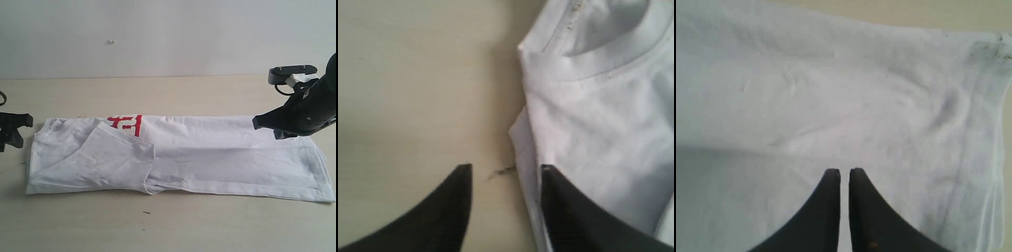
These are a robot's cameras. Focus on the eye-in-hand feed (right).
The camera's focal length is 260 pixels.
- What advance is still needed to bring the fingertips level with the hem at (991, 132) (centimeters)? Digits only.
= 6.5
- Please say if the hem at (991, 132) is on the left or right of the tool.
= right
